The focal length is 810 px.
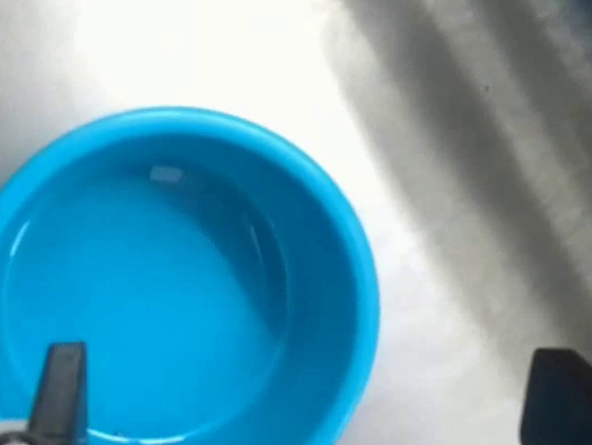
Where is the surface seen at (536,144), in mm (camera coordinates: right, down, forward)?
(76, -25, 282)

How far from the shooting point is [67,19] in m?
0.236

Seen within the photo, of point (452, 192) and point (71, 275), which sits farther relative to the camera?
point (452, 192)

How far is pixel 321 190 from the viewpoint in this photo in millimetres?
224

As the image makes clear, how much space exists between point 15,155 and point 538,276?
0.177 m

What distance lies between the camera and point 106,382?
0.239 metres

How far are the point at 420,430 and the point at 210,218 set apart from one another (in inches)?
4.14

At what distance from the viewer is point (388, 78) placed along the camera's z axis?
26.7 cm

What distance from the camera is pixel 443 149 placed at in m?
0.274

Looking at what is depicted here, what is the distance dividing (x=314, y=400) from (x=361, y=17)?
11.9 cm

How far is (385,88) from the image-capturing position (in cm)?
26.7

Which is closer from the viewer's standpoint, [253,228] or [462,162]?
[253,228]

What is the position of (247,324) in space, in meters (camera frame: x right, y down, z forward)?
(-0.015, 0.031, 0.249)

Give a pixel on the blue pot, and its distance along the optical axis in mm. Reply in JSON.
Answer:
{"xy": [162, 294], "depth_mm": 243}

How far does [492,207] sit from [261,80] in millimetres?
88

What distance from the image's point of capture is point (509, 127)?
0.916ft

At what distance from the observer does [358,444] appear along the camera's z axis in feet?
0.904
